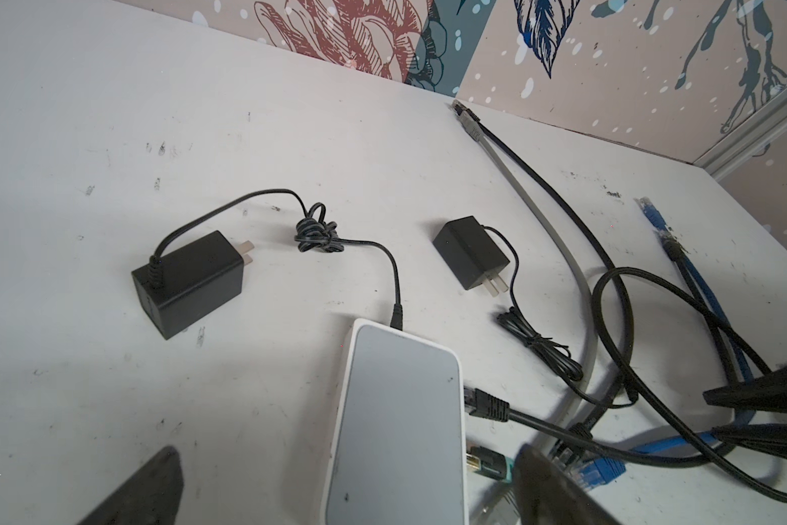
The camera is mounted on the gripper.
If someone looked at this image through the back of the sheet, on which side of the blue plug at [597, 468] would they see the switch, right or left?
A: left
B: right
B
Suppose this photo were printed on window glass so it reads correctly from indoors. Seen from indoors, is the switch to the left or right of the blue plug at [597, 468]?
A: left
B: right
A
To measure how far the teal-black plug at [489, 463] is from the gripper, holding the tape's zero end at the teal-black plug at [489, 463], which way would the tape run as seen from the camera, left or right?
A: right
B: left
B
